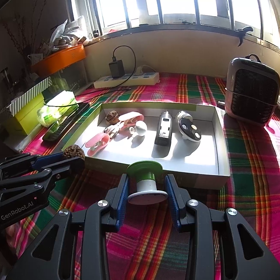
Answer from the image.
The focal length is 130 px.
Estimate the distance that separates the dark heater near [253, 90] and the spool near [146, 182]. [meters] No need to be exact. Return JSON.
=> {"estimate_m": 0.24}
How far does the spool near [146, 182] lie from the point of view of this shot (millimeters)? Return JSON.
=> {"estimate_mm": 105}
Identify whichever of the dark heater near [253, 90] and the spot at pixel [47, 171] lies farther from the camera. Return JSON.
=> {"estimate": "dark heater near [253, 90]"}
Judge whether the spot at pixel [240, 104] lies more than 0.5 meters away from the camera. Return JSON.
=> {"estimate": false}
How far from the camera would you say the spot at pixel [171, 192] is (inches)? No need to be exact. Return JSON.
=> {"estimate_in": 4}
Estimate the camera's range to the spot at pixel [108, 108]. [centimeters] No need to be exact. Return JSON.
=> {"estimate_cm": 29}
